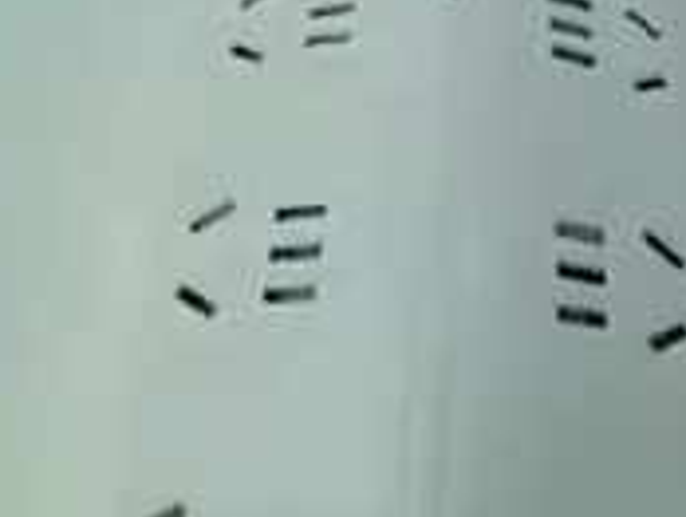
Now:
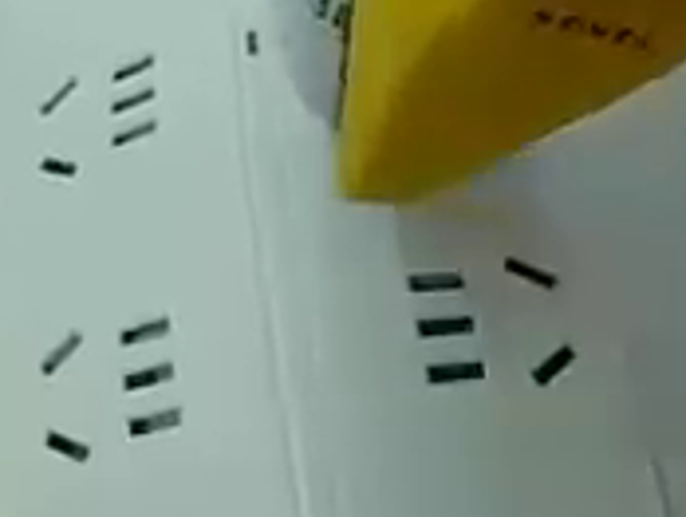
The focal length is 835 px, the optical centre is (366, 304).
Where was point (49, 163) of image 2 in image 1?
[237, 49]
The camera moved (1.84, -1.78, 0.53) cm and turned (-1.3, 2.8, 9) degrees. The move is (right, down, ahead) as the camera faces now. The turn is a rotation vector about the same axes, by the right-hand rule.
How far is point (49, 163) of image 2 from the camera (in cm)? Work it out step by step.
Match in image 1: (237, 49)
Lens distortion: too large to triangulate
Depth ≈ 12.8 cm
